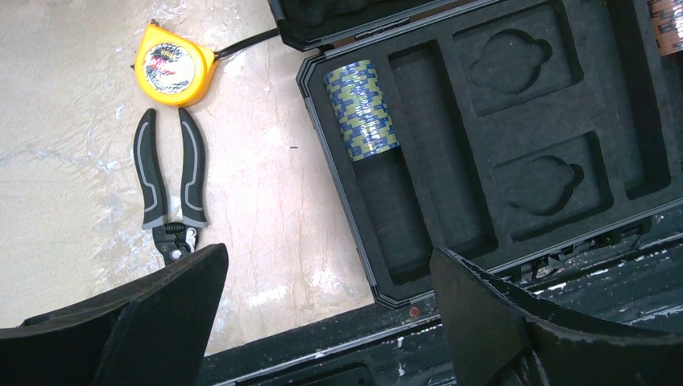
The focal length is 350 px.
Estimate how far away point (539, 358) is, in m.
0.066
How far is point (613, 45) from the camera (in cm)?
29.1
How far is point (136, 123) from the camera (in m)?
0.302
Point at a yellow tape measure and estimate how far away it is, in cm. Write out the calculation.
Position in the image: (176, 63)
Edges: (156, 100), (186, 40)
Size in pixels = sqrt((186 - 156)^2 + (100 - 40)^2) = 67 px
Real size: about 5.4 cm
Depth = focal length * real size / size in pixels = 350 * 5.4 / 67 = 28.2 cm
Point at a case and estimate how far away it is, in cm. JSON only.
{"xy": [532, 170], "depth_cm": 29.9}
